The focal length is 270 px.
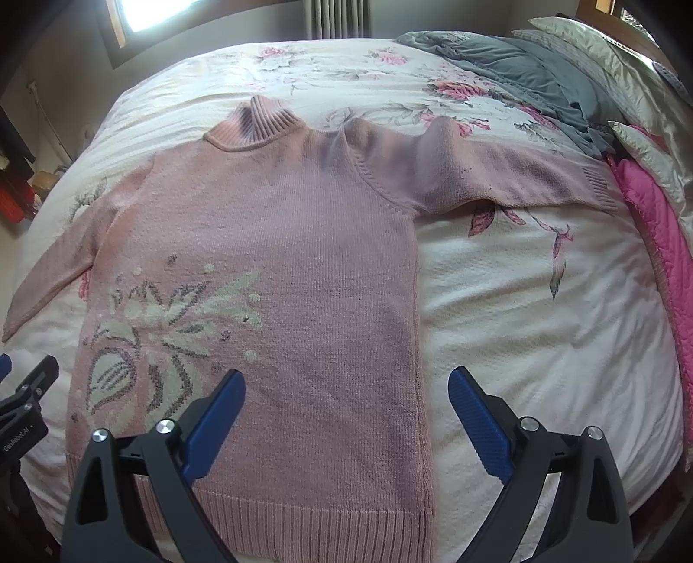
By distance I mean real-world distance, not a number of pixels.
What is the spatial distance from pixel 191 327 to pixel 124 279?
12.5cm

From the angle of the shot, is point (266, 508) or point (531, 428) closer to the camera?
point (531, 428)

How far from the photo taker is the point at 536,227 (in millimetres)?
271

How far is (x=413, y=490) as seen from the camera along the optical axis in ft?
0.570

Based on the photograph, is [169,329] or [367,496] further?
[169,329]

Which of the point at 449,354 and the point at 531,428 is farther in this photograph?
the point at 449,354

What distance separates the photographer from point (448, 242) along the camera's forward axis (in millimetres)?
276

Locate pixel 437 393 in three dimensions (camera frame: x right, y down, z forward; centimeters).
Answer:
(8.2, 9.0, 22.0)

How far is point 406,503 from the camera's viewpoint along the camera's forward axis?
0.172 meters

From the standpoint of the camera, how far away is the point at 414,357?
227 mm

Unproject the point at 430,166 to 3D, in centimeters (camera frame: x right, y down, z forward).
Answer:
(10.2, -15.7, 28.8)

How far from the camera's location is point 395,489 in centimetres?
18.1

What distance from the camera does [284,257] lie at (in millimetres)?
274

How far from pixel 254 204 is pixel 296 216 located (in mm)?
63

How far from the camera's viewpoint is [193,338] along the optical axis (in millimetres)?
235

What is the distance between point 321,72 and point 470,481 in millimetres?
823

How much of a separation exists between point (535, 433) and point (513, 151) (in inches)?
16.02
